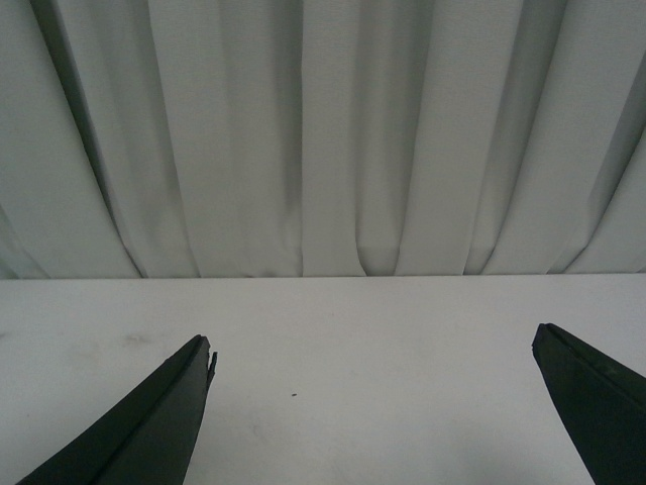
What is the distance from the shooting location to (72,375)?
41.7 cm

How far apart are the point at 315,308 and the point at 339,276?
0.069 m

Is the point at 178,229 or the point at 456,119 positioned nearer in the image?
the point at 456,119

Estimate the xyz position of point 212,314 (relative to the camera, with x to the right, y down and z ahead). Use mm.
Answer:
(-136, 83, 493)

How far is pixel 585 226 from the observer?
50.0 centimetres

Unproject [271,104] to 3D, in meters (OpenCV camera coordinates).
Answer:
(-0.053, -0.145, 0.408)

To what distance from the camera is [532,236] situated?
0.501 m

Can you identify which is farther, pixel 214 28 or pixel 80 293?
pixel 80 293

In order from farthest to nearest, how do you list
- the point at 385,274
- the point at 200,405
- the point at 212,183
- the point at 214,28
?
the point at 385,274 > the point at 212,183 > the point at 214,28 > the point at 200,405

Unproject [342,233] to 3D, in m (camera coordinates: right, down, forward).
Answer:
(0.024, -0.016, 0.496)

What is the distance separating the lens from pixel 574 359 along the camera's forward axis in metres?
0.085

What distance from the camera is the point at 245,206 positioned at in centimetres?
47.3

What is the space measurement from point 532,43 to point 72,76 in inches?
18.05

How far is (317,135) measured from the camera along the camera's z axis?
1.363 ft

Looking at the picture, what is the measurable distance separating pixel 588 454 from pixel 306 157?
0.380m

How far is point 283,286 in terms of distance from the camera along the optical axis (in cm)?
53.6

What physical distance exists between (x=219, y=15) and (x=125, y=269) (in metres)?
0.350

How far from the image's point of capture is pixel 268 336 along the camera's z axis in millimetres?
460

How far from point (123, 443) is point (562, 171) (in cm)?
49.2

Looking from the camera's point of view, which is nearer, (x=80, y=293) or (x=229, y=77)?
(x=229, y=77)

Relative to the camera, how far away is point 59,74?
0.406 meters

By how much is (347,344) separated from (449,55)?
31.1cm

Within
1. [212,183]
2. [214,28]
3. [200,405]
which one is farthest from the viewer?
[212,183]
